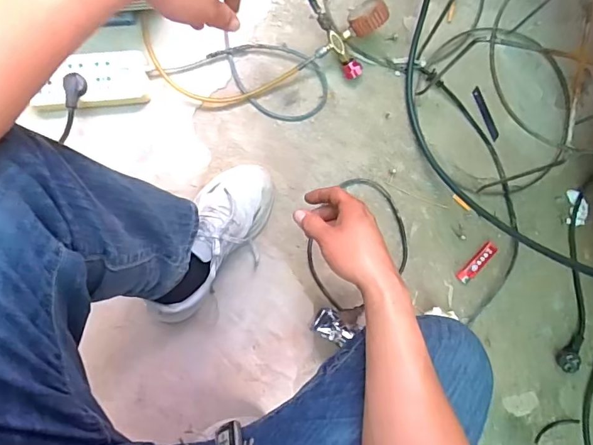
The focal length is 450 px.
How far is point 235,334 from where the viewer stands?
0.74 metres

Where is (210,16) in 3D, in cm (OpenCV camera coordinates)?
(-7.3, -17.7, 38.9)

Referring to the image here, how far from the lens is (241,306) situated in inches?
29.25

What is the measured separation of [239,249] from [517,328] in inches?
19.13

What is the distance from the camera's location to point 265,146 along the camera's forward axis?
763 mm

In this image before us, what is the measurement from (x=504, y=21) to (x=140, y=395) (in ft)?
2.81

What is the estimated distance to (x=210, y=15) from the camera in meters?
0.39

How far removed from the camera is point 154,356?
719 millimetres

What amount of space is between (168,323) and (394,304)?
1.391 ft

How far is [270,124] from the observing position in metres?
0.76

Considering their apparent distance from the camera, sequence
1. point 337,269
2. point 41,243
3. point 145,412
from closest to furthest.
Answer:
1. point 41,243
2. point 337,269
3. point 145,412

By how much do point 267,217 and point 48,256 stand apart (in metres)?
0.45

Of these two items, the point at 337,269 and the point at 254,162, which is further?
the point at 254,162

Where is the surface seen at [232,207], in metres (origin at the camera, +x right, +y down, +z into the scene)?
(-0.097, -0.023, 0.692)

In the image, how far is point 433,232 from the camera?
74.7 centimetres

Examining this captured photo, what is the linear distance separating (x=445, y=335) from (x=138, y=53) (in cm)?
63.5

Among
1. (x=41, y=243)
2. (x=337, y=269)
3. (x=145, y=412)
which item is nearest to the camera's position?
(x=41, y=243)

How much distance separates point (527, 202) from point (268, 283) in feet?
1.53

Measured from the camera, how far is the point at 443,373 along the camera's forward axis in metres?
0.48

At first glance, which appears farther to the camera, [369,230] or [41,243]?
[369,230]

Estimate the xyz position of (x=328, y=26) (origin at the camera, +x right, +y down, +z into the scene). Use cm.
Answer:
(5.1, -30.9, 70.3)

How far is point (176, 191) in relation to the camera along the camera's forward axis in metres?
0.75

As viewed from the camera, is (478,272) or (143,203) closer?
(143,203)
